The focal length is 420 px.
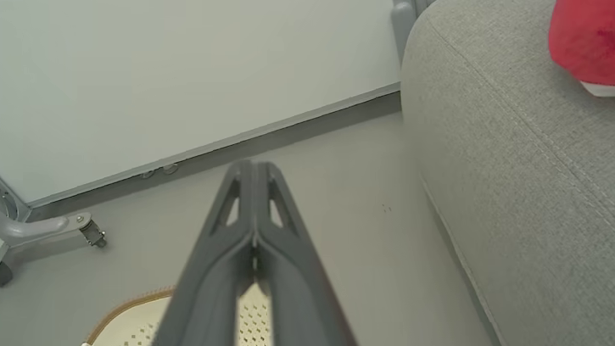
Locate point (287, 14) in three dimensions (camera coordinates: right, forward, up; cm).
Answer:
(-3.5, 73.9, 28.7)

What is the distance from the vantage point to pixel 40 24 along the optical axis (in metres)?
0.681

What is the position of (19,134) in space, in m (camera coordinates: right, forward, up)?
(-0.626, 0.817, 0.080)

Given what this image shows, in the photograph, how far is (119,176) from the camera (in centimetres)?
92.4

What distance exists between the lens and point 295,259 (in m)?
0.077

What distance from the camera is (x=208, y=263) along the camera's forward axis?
0.244ft

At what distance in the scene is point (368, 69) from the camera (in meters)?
0.830

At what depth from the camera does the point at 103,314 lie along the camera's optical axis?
0.733 meters

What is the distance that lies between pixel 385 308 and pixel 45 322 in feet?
2.092

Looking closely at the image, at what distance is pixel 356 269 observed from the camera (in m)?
0.660

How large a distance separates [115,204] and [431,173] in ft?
2.508

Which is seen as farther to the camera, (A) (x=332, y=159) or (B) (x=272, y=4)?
(A) (x=332, y=159)

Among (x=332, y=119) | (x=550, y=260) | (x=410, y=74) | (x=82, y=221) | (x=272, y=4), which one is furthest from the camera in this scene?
(x=332, y=119)

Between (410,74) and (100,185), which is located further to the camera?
(100,185)

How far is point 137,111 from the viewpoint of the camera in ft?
2.693

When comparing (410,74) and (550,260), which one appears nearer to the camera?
(550,260)

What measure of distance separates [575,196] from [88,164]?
0.899 m

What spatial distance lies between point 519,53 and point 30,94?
2.757 ft

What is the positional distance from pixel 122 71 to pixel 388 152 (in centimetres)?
53.8

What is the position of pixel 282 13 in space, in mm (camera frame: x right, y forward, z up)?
(-44, 737, 288)

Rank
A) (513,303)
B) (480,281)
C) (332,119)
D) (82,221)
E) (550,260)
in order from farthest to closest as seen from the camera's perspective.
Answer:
(332,119), (82,221), (480,281), (513,303), (550,260)

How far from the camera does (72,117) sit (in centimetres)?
80.8

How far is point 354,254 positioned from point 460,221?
264 mm
